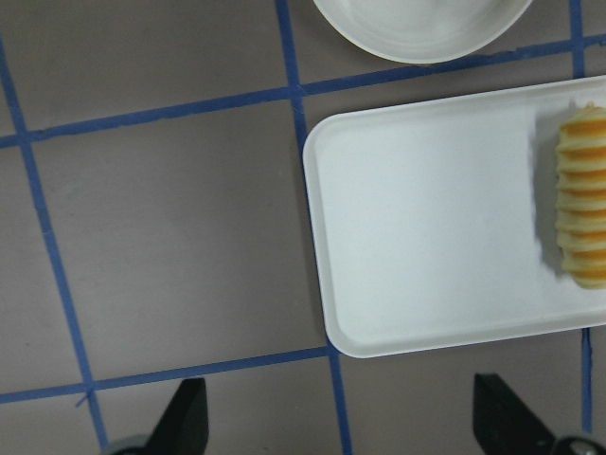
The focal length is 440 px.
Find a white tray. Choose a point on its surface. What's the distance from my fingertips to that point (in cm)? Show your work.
Where the fingertips would meet: at (338, 389), depth: about 16.0 cm
White tray: at (432, 193), depth: about 38.9 cm
Ahead = object depth - fingertip depth = 38.9 - 16.0 = 22.9 cm
Right of the fingertips: about 9.9 cm
Down from the fingertips: about -8.7 cm
Distance = sqrt(ahead^2 + right^2 + down^2) = sqrt(22.9^2 + 9.9^2 + (-8.7)^2) = 26.4 cm
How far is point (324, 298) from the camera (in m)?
0.405
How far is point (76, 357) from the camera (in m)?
0.420
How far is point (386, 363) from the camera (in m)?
0.423
